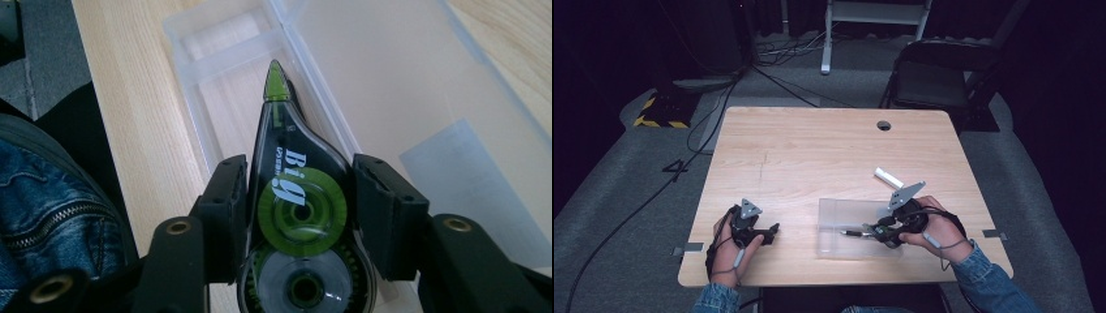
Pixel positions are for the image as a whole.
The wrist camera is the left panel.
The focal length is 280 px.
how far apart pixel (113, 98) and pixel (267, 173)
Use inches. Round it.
Just about 6 inches.
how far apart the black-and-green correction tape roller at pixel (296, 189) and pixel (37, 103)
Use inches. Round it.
Just about 49 inches.
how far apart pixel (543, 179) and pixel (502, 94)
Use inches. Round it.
Just about 2 inches.
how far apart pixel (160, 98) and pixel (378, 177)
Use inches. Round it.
Just about 6 inches.
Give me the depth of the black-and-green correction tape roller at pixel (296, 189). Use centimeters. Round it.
Its depth is about 9 centimeters.
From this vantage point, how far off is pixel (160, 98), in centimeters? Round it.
19 centimeters or so.
